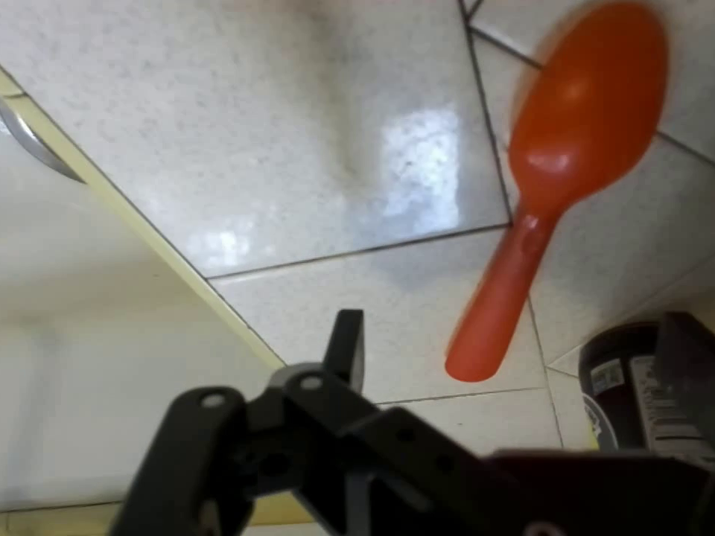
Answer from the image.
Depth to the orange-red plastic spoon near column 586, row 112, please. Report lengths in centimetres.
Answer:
Around 11.8 centimetres.
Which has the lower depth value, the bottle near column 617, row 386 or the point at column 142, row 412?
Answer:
The closer one is the bottle near column 617, row 386.
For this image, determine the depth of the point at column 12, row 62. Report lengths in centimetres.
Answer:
Maybe 13.4 centimetres.
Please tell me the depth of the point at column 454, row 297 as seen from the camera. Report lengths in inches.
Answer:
About 7.5 inches.
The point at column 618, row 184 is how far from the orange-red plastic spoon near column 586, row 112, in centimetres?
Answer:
~3.7 centimetres
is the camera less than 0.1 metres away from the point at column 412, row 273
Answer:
No
